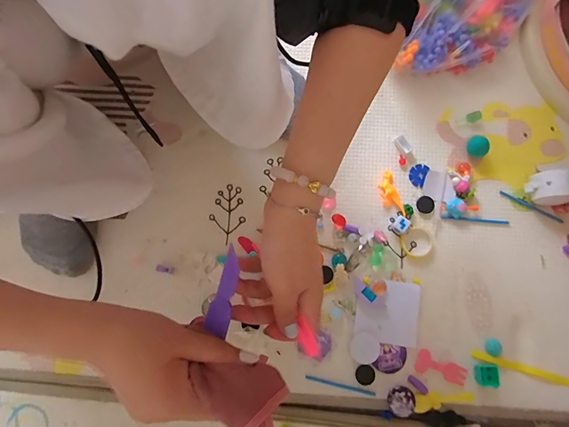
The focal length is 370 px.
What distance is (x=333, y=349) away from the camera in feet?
1.36

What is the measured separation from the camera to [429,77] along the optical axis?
0.47m

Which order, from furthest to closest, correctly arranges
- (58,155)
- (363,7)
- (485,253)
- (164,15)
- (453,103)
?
(453,103) → (485,253) → (58,155) → (363,7) → (164,15)

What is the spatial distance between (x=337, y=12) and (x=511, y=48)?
1.144ft

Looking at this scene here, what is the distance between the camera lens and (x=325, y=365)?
0.41 meters

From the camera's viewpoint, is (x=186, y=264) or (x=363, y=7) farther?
(x=186, y=264)

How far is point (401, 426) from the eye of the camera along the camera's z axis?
0.39 metres

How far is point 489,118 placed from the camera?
454 mm

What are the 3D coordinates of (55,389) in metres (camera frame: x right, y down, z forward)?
(-0.255, 0.196, 0.427)

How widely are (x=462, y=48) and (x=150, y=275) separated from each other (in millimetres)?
467

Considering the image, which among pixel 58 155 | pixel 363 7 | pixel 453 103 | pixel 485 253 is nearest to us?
pixel 363 7

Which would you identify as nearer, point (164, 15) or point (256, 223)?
point (164, 15)

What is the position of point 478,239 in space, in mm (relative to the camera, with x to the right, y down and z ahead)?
(229, 31, 427)

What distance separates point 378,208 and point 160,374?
0.30 metres

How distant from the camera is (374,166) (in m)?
0.46

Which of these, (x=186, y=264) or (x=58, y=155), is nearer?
(x=58, y=155)

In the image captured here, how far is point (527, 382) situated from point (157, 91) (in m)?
0.56

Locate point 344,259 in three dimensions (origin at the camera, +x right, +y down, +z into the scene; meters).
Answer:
(0.070, 0.053, 0.431)

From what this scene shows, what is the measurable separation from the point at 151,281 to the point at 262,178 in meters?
0.18

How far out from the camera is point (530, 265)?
41.7 cm

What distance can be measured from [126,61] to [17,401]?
422mm

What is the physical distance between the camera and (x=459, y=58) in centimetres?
45.8

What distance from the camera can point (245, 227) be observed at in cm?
45.3
